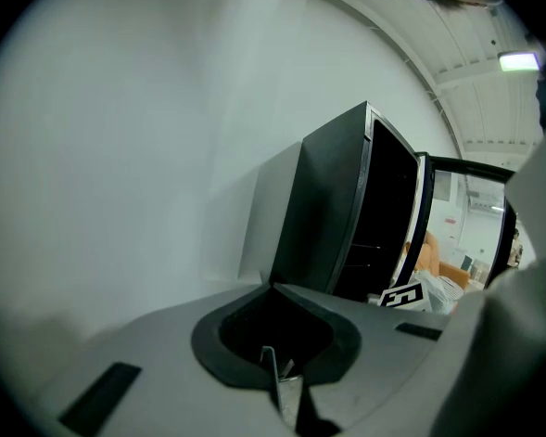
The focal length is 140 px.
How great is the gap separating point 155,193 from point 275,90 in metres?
0.613

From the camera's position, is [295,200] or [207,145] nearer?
[207,145]

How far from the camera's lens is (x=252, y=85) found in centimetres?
42.0

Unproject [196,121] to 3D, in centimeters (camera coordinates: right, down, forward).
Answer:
(-26.7, -34.0, 39.0)

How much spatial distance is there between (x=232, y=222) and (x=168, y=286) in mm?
400

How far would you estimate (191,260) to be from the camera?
48.3cm

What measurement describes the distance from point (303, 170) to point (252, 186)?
0.706 feet

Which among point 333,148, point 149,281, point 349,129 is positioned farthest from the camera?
point 149,281

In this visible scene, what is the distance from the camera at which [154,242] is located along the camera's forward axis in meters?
0.430

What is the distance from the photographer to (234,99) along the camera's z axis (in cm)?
41.4

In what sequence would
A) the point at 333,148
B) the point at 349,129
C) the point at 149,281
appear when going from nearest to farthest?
the point at 349,129 → the point at 333,148 → the point at 149,281

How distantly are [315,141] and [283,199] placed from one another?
0.277 metres

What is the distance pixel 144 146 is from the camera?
1.159ft

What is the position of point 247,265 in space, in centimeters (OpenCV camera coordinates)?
(-12.1, 22.4, 63.7)

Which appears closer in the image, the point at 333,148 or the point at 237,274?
the point at 333,148

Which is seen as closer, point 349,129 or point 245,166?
point 349,129

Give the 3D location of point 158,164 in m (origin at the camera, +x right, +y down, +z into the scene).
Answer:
(-0.400, -0.187, 0.386)

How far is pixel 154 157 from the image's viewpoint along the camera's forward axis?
1.233 ft

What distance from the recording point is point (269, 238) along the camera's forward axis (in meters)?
0.641

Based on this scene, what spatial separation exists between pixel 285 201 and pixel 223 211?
273mm

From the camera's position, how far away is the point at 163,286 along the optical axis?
469mm

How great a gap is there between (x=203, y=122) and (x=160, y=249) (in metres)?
0.495

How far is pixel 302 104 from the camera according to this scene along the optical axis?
55.0cm
